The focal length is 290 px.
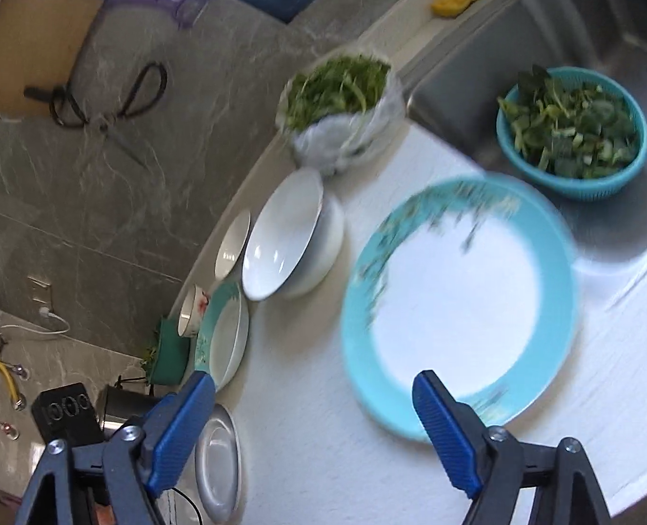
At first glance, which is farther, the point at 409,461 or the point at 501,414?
the point at 409,461

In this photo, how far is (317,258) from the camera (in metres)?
0.295

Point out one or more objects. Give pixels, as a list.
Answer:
- teal colander (573, 127)

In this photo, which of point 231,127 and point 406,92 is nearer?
point 406,92

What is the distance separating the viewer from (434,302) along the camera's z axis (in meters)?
0.214

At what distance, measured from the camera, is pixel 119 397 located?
51.5 cm

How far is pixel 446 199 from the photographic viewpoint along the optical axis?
0.222 metres

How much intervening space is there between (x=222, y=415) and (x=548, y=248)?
0.472m

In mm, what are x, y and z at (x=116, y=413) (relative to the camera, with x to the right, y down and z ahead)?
(-474, 332, 475)

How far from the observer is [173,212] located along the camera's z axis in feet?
1.726

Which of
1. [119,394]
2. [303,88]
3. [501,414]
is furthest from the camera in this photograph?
[119,394]

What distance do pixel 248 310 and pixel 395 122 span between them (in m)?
0.365

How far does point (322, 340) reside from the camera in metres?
0.317

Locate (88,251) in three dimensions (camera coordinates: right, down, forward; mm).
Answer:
(-540, -42, 515)

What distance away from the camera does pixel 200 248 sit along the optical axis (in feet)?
1.984

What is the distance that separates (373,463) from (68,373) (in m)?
0.943

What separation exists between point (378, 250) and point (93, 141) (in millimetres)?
513

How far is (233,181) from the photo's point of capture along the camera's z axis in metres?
0.519
